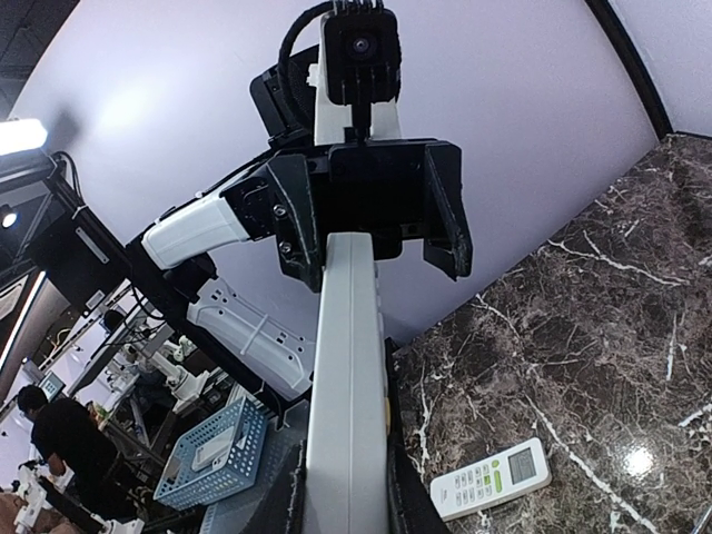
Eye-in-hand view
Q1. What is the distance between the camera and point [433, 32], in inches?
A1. 21 inches.

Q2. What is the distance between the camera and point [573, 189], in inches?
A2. 24 inches.

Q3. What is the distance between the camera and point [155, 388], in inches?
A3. 122 inches.

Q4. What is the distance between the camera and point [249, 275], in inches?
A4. 27 inches.

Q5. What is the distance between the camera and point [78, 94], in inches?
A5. 22 inches.

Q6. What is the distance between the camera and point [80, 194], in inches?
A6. 25 inches.

